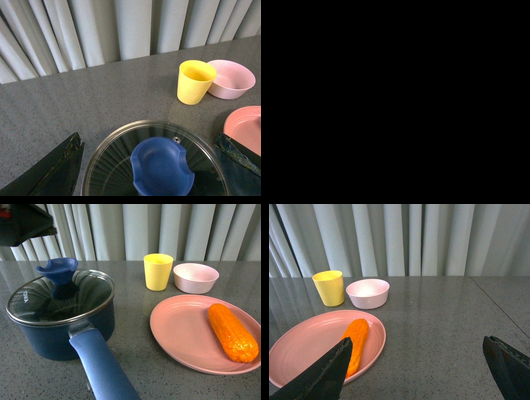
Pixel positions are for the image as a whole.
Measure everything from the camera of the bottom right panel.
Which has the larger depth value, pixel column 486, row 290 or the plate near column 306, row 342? pixel column 486, row 290
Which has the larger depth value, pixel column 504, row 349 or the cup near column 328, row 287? cup near column 328, row 287
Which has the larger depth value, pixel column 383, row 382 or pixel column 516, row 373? pixel column 383, row 382
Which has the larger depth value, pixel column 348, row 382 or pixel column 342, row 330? pixel column 342, row 330
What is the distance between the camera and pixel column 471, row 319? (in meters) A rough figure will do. 0.39
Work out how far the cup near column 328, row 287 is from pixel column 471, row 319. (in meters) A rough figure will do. 0.37
